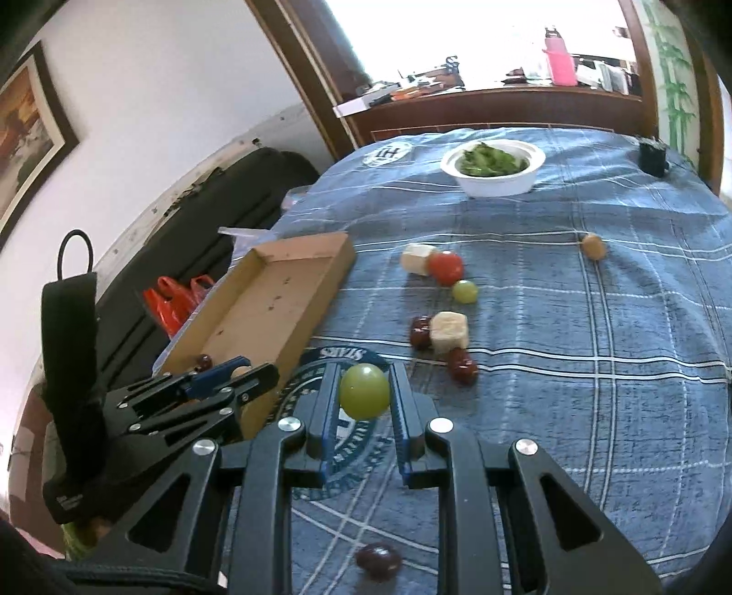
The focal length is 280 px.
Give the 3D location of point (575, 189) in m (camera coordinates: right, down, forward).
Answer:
(0.277, -0.146, 0.268)

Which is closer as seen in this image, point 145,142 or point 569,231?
point 569,231

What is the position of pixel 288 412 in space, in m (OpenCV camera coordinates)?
(-0.067, 0.102, 0.239)

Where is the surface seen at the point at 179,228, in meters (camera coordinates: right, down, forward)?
(-0.804, -0.323, 1.019)

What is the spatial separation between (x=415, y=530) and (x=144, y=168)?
1.595m

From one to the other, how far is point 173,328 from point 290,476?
1.120 meters

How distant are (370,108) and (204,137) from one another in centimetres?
87.2

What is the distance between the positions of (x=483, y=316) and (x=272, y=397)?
0.205m

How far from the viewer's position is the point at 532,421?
0.151m

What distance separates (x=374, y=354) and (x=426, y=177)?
31.1 centimetres

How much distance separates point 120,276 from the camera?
93.0cm

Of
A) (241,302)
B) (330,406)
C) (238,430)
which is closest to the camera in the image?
(330,406)

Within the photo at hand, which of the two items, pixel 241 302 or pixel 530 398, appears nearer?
pixel 530 398

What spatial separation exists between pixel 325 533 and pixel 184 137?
1597 mm

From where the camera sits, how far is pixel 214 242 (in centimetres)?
108.8

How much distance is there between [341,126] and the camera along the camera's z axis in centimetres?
130.9

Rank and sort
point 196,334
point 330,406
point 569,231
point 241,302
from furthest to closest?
point 241,302 → point 196,334 → point 569,231 → point 330,406

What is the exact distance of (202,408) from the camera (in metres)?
0.126

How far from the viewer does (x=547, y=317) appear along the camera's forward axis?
0.196 metres

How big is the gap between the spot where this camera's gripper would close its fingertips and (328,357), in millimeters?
143

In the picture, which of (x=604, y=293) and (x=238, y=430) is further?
(x=604, y=293)

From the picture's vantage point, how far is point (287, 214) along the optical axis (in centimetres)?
56.6

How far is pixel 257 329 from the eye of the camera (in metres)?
0.338

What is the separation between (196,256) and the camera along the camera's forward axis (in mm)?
1051

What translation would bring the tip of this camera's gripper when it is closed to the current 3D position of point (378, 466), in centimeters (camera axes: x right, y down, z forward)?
(1.0, 8.0, 4.7)

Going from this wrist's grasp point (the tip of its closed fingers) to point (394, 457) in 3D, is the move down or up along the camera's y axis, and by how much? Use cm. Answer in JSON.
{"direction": "down", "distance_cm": 7.3}

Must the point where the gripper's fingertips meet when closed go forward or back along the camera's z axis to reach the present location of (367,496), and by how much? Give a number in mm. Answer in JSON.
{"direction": "forward", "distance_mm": 33}
